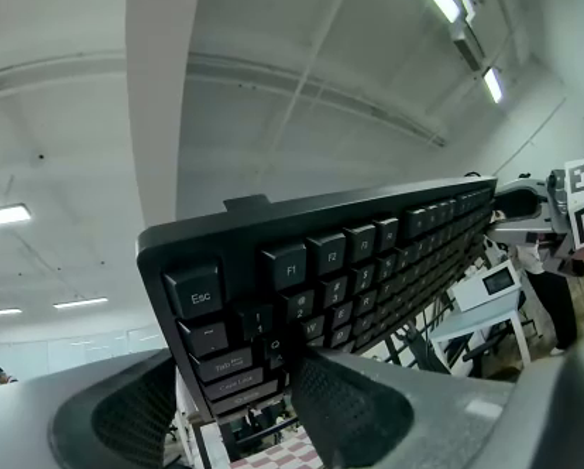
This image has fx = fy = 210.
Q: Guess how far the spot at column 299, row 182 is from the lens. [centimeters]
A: The spot at column 299, row 182 sits about 366.1 centimeters away.
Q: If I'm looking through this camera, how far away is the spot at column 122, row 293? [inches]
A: I'd say 163.2 inches.
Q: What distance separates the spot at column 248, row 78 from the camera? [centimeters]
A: It's about 182.0 centimeters away.
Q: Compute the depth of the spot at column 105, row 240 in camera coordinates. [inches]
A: It's about 112.5 inches away.
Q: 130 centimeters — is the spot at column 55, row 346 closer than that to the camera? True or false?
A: False
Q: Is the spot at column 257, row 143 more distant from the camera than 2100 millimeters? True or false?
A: True
